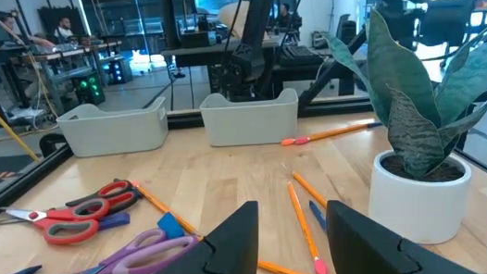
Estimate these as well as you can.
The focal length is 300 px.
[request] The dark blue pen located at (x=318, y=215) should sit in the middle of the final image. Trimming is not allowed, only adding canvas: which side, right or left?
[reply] right
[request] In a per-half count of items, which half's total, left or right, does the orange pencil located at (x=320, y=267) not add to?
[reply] left
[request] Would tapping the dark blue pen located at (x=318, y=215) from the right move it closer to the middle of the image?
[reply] yes
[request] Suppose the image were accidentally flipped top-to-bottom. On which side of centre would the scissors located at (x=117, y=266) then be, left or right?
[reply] left
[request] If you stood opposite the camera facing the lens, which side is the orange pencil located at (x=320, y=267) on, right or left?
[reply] left
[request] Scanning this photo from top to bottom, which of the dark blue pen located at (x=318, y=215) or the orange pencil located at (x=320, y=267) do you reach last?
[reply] the orange pencil
